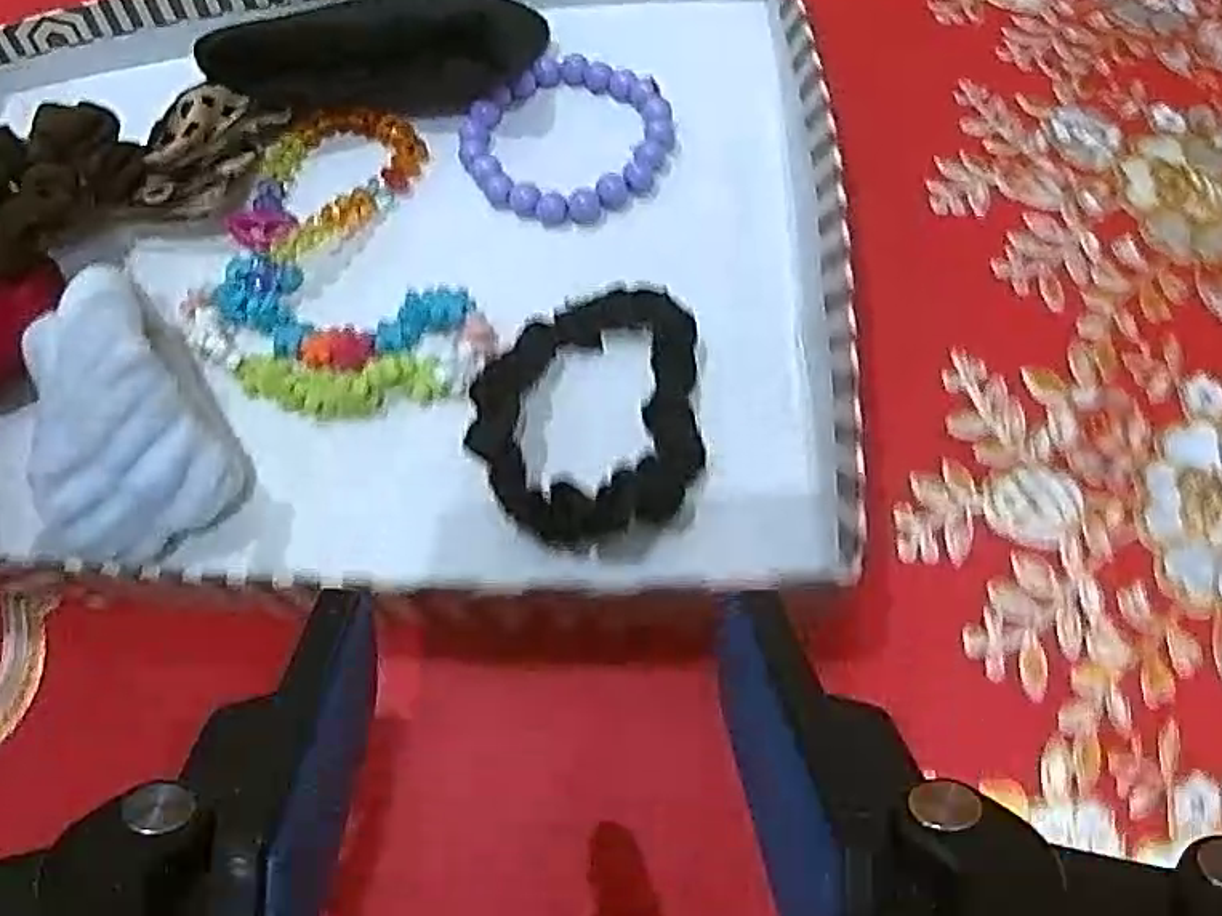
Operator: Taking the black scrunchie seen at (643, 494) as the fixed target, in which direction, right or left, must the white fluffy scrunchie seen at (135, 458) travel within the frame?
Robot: right
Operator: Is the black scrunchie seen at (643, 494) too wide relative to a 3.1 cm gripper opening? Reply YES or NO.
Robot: YES
